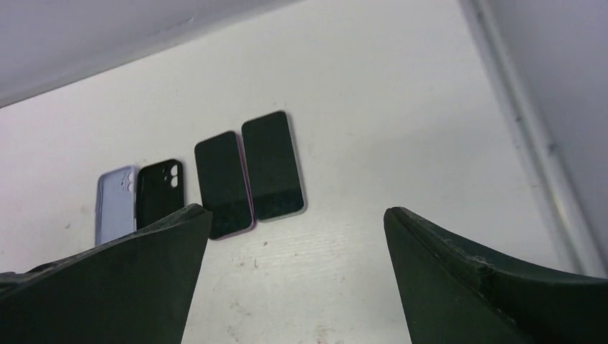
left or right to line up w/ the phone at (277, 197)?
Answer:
left
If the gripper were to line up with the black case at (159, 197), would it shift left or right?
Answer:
left
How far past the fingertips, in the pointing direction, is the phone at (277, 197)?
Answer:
15 cm
